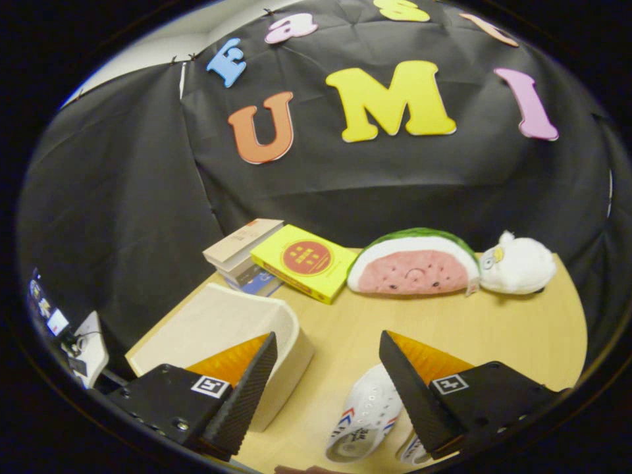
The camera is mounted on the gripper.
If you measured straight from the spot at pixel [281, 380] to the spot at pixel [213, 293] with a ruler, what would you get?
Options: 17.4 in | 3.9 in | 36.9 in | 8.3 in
8.3 in
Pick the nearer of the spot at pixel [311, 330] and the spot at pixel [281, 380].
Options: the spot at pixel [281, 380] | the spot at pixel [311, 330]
the spot at pixel [281, 380]
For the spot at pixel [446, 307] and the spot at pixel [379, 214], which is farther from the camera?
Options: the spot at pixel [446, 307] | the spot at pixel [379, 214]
the spot at pixel [379, 214]
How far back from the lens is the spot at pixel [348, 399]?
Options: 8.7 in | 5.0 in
8.7 in
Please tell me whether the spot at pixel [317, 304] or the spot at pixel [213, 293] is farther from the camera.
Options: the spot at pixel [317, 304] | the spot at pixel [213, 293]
the spot at pixel [317, 304]
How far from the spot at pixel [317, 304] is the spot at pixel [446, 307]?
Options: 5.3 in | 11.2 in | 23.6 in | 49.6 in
11.2 in
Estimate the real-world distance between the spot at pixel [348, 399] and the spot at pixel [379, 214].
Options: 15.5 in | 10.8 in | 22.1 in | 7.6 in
22.1 in
